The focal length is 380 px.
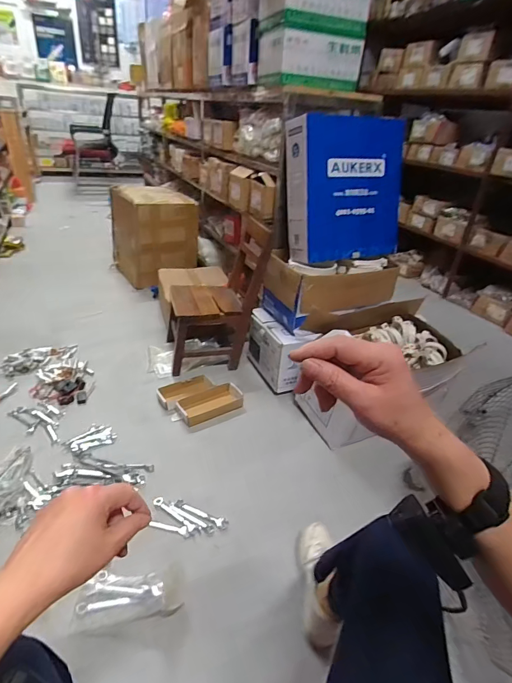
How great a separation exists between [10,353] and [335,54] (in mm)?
1602

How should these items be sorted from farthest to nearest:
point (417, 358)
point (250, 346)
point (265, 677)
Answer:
point (250, 346), point (417, 358), point (265, 677)

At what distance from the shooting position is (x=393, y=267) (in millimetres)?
1519

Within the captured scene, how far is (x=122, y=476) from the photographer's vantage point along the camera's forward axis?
1051mm

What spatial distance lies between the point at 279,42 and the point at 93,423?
1400mm

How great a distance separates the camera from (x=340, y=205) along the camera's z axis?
4.432 ft

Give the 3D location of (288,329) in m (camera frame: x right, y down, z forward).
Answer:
(0.119, -0.045, 1.422)

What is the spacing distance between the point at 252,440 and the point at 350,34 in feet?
4.697

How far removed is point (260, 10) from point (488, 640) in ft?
6.237

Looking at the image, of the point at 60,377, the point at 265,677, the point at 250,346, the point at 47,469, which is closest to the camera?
the point at 265,677

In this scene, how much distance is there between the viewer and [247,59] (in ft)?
5.065

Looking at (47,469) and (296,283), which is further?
(296,283)

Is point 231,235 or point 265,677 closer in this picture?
point 265,677

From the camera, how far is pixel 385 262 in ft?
4.927

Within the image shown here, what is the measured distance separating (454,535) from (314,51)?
1474 millimetres

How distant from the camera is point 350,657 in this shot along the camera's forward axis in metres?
0.480

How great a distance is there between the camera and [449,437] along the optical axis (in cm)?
29.4

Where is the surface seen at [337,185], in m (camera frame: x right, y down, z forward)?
(0.284, -0.544, 1.337)

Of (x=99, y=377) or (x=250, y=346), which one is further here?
(x=250, y=346)

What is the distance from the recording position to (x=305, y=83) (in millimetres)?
1314

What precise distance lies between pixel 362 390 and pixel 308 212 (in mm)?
1121

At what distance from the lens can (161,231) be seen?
6.829 ft

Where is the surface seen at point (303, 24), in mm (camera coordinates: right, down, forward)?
(152, -1005, 1217)
